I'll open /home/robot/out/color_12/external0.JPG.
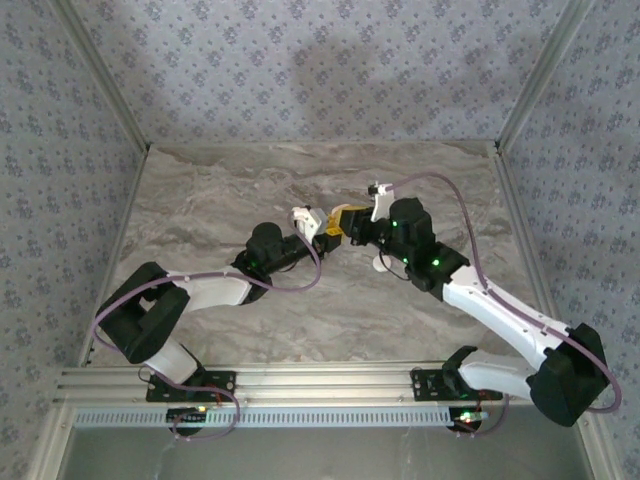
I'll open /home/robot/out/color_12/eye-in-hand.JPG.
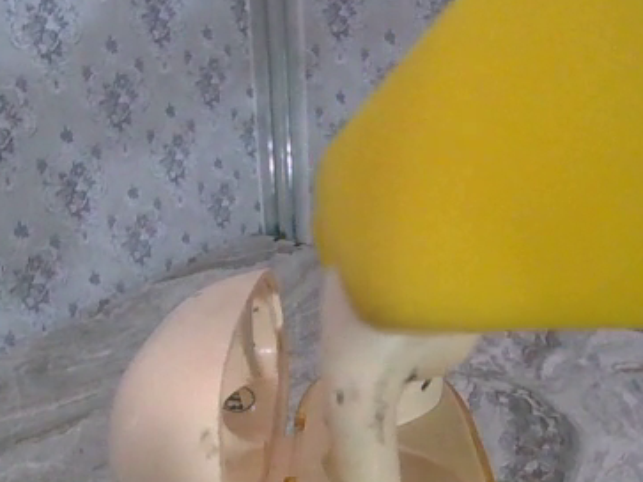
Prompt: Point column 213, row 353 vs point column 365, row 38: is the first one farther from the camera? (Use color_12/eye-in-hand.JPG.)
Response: No.

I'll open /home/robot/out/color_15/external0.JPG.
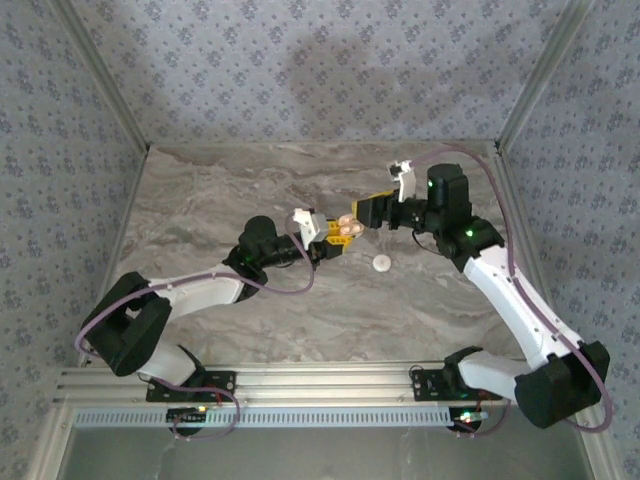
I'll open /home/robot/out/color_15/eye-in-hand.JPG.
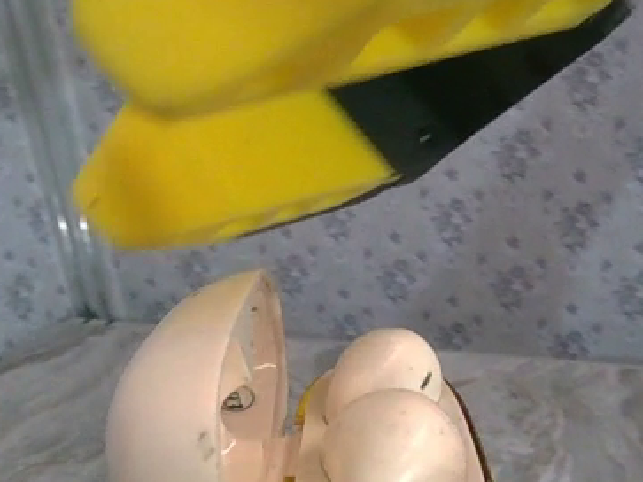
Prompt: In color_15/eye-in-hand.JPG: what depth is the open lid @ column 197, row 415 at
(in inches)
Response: 2.3 in.

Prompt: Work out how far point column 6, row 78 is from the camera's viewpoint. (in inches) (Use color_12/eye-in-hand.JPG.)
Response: The camera is 21.8 in from point column 6, row 78.

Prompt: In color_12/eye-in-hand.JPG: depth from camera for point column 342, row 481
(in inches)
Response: Depth: 2.5 in.

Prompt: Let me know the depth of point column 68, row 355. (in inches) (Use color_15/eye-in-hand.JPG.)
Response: I'd estimate 27.1 in.

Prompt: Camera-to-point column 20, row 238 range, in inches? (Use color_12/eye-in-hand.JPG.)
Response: Depth: 23.0 in.

